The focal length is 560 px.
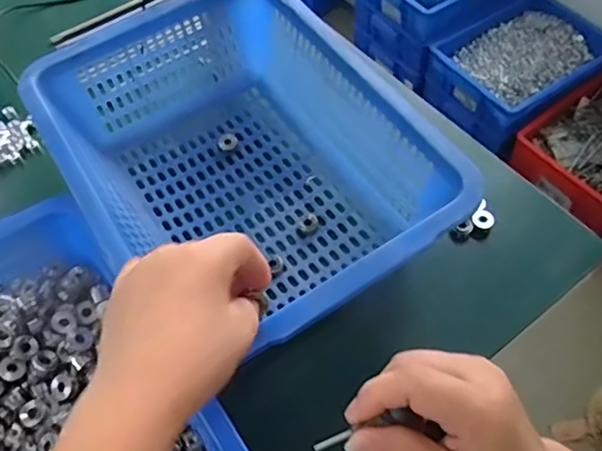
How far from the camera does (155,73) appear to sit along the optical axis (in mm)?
586

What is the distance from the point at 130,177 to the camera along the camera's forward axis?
23.05 inches

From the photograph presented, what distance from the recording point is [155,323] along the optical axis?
0.274 m

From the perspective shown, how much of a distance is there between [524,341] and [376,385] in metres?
0.962

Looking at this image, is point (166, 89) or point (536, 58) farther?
point (536, 58)

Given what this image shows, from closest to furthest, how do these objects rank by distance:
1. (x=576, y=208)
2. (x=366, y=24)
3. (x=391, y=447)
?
(x=391, y=447)
(x=576, y=208)
(x=366, y=24)

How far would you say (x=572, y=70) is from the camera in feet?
5.026

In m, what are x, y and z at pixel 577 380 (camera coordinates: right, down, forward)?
(0.558, 0.312, 1.138)

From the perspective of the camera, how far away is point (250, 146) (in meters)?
0.611

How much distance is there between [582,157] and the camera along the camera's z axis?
1.374m

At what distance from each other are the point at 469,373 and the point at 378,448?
0.203ft

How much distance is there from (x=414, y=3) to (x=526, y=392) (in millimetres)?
1028

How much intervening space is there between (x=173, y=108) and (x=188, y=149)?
0.049 metres

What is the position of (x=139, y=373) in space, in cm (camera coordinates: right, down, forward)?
(-7.5, 6.9, 26.2)

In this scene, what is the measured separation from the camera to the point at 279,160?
1.967 ft

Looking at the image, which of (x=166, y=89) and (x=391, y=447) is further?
(x=166, y=89)

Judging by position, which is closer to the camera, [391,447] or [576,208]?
[391,447]

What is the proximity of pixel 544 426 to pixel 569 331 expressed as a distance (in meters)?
0.236

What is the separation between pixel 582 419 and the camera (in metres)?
1.126

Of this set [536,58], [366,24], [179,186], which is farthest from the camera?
[366,24]

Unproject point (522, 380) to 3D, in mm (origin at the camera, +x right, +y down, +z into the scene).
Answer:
(468, 327, 1191)

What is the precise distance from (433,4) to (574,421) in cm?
109.1

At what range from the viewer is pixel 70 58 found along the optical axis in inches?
21.22
